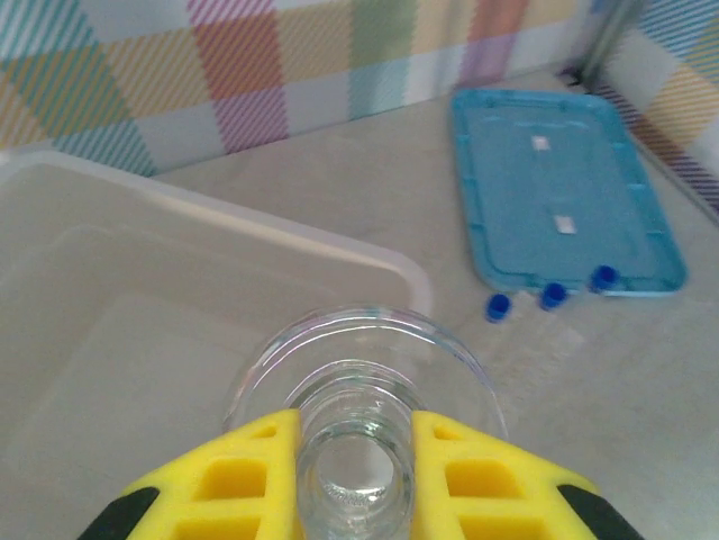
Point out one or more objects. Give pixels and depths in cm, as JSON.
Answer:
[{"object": "box", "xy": [281, 231], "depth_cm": 30.1}, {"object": "flask", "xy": [371, 338], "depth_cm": 11.4}]

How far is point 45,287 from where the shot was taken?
36.4cm

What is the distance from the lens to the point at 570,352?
45.0 centimetres

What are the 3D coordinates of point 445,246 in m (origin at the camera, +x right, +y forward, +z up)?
(0.107, 0.512, 0.029)

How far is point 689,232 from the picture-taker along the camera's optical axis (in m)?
0.543

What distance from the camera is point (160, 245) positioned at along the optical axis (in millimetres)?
363

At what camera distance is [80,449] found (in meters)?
0.377

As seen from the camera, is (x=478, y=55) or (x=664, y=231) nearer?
(x=664, y=231)

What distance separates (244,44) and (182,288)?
0.885 feet

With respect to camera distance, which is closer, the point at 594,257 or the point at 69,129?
the point at 69,129

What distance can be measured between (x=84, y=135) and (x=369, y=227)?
33.0 centimetres

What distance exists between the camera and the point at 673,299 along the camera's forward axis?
489 millimetres

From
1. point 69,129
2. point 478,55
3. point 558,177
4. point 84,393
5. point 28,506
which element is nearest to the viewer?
point 28,506

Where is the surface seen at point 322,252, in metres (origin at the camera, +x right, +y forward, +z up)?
(-0.020, 0.298, 0.013)

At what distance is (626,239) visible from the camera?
1.715 ft

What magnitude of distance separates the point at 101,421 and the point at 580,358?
0.462 m

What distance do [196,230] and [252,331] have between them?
0.467 ft

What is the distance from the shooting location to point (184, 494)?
6.0cm
